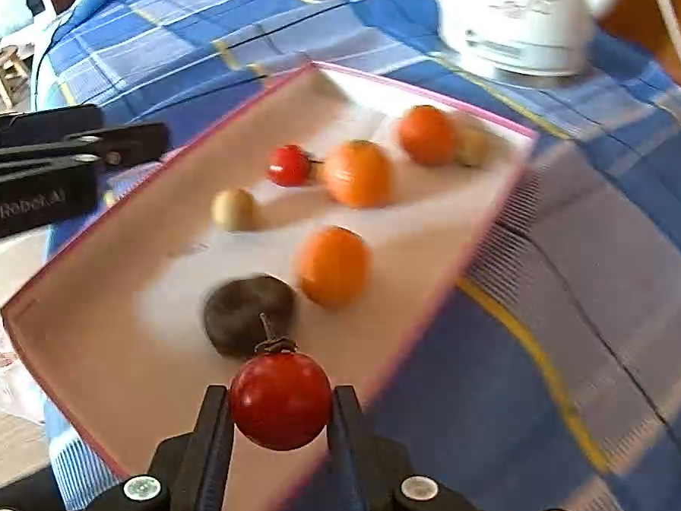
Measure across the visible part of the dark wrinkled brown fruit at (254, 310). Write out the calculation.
Physical size ≈ 4.5 cm
Edge pixels: (208, 338), (291, 288)
Size in the image = √((291 − 208)² + (338 − 288)²) = 97 px
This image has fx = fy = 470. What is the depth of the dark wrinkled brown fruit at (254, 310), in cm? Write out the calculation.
Depth = focal length × physical size ÷ size in the image = 470 × 4.5 ÷ 97 = 21.8 cm
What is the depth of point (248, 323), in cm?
21.0
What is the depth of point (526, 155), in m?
0.252
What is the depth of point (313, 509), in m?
0.178
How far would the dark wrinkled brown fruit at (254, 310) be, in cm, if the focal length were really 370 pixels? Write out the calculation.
Depth = focal length × physical size ÷ size in the image = 370 × 4.5 ÷ 97 = 17.2 cm
